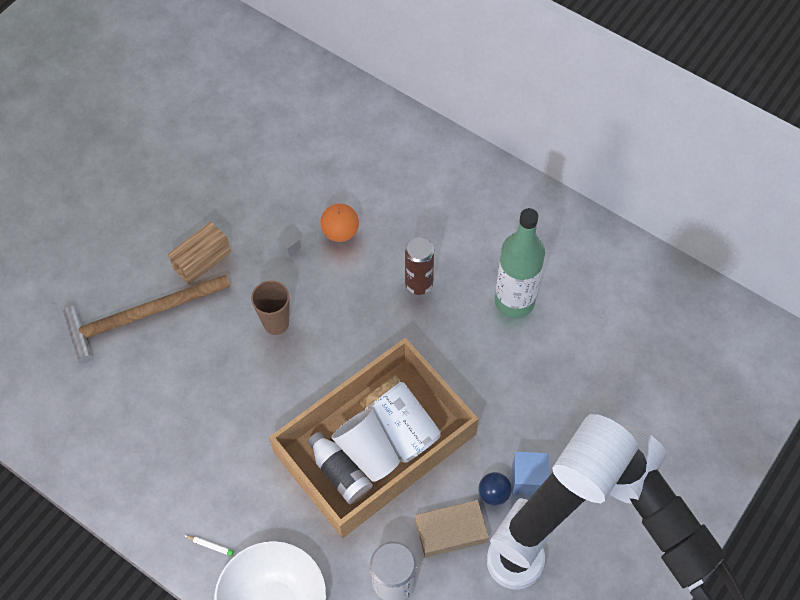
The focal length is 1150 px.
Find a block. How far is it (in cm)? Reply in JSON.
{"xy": [199, 252], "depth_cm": 215.4}
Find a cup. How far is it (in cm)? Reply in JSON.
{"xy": [270, 302], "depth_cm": 212.2}
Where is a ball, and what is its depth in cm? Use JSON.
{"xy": [495, 488], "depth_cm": 193.6}
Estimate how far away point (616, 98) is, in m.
1.982
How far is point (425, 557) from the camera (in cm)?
193.7
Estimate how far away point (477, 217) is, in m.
2.250
